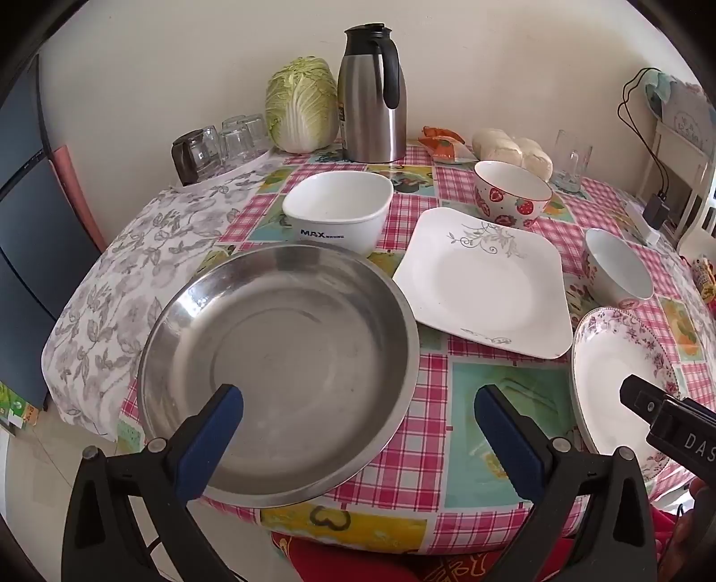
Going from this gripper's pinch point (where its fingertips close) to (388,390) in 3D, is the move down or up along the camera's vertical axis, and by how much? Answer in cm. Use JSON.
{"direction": "down", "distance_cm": 2.2}

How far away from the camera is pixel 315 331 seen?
9.25 inches

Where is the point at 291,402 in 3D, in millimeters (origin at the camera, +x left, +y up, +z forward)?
(49, -72, 196)

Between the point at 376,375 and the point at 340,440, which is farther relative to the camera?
the point at 376,375

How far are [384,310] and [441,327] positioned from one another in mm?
48

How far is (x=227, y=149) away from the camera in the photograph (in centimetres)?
45.4

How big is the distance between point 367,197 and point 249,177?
29.9 cm

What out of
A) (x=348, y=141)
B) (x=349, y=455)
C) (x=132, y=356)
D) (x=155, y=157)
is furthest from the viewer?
(x=155, y=157)

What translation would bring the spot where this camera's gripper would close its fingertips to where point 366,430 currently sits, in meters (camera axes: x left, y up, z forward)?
(-0.007, -0.046, 0.038)

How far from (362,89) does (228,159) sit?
311 mm

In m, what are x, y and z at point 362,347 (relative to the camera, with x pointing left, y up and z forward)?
(-0.005, -0.032, 0.221)

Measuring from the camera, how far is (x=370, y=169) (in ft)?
1.433

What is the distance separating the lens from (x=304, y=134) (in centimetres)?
44.6

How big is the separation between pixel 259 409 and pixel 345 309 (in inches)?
4.46

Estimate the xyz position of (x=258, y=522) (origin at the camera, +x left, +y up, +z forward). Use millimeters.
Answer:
(70, -153, 142)

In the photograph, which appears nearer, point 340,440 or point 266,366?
point 340,440

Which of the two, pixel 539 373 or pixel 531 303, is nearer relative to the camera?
pixel 539 373

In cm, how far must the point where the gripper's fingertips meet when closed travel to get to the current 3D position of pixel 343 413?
7.2

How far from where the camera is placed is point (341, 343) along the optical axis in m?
0.226

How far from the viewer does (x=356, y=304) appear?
242 millimetres

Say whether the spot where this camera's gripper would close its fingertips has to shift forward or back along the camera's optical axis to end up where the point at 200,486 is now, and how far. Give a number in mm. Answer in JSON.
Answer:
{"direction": "back", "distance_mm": 69}

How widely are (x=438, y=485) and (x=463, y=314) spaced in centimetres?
14.3

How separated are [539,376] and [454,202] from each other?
26.6 cm

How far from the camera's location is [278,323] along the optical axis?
0.796ft

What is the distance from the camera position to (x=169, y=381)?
0.195 metres

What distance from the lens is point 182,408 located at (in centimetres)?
18.6

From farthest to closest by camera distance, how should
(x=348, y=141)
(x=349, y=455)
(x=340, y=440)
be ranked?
(x=348, y=141), (x=340, y=440), (x=349, y=455)
